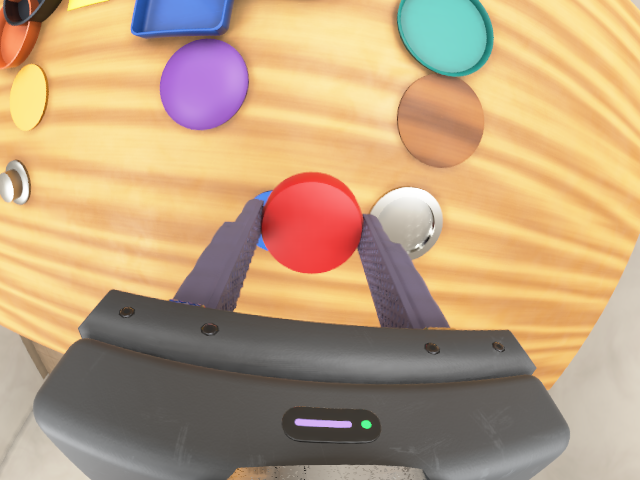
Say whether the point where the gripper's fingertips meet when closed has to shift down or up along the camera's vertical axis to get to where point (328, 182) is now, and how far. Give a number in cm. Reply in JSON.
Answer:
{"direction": "up", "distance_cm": 2.3}

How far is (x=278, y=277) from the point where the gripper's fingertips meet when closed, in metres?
0.157

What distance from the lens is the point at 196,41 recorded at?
23.1 cm

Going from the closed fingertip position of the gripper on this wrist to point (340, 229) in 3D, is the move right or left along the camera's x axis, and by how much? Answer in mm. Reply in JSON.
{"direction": "right", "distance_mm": 19}

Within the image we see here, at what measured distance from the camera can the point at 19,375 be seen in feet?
4.573

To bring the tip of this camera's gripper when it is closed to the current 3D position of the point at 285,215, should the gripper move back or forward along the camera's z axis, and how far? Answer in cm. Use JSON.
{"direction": "back", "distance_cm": 2.3}

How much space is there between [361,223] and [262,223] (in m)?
0.063

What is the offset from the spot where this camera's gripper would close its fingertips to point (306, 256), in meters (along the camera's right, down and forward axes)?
(-0.003, 0.023, -0.010)

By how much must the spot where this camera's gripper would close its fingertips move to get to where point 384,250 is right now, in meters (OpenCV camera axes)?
(0.040, 0.018, -0.053)

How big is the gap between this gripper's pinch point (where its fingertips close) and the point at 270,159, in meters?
0.116

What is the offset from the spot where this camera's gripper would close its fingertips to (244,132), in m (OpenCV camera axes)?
(-0.068, -0.094, 0.071)

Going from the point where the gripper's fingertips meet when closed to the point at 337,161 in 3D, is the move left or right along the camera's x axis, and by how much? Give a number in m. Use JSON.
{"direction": "right", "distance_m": 0.024}

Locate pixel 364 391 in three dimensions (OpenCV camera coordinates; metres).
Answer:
(0.010, 0.033, 0.059)

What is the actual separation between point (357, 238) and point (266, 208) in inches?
2.42

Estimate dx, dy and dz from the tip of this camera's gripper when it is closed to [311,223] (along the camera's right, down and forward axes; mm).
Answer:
(1, 2, -20)

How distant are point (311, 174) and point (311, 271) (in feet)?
0.213

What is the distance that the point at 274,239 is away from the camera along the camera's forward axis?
0.193 meters

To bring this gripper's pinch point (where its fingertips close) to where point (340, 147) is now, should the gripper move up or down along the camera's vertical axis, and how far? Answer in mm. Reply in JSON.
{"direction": "up", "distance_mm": 79}

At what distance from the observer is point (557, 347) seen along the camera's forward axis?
0.445 m

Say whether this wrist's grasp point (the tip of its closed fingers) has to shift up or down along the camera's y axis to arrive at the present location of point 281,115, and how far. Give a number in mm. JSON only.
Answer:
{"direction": "up", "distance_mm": 108}
